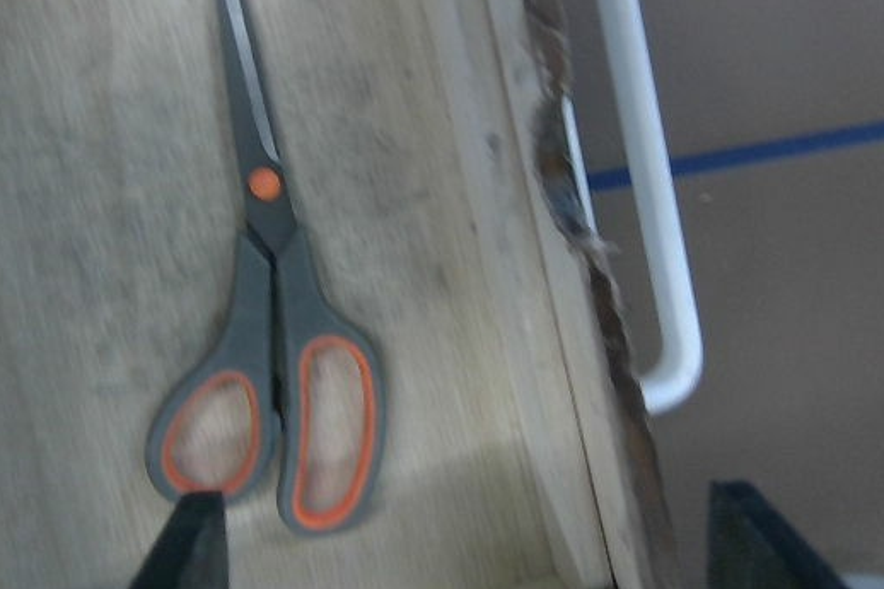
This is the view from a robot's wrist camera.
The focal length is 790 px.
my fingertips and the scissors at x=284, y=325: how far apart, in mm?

113

